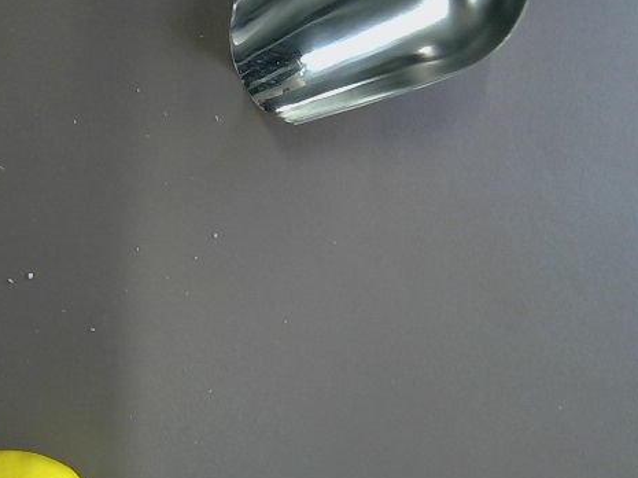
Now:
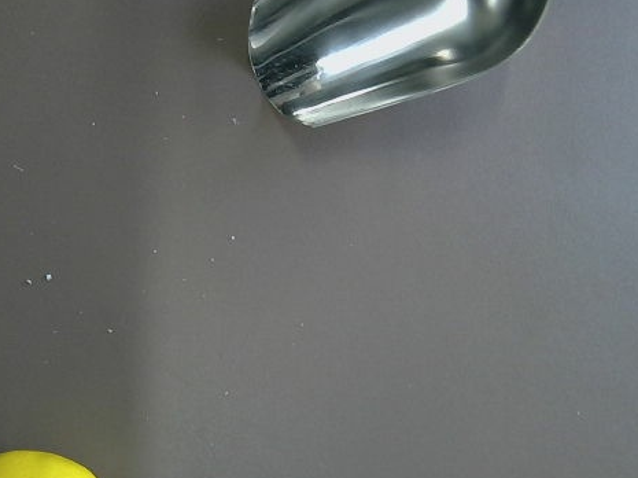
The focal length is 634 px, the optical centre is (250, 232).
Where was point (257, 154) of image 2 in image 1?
[239, 151]
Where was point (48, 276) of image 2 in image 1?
[30, 275]
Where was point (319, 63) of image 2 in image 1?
[301, 60]
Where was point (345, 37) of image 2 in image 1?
[327, 34]
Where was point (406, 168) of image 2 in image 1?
[389, 165]
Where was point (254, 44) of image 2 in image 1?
[236, 41]
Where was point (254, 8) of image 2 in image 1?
[235, 5]
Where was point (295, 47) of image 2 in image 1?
[277, 44]
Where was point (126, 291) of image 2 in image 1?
[109, 290]
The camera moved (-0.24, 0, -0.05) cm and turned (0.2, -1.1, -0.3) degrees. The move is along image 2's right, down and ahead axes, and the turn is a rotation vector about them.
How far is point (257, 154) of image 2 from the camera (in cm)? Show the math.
Match in image 1: (239, 151)
Lens distortion: small
Without the rotation = (239, 151) rotated by (-0.2, 1.1, 0.3) degrees = (252, 153)
Disparity in x = 252 - 257 = -5 px, too small to triangulate
Depth: about 34.5 cm
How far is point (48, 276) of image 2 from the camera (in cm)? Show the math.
Match in image 1: (30, 275)
Lens distortion: small
Without the rotation = (30, 275) rotated by (-0.2, 1.1, 0.3) degrees = (43, 276)
Disparity in x = 43 - 48 = -5 px, too small to triangulate
Depth: about 34.9 cm
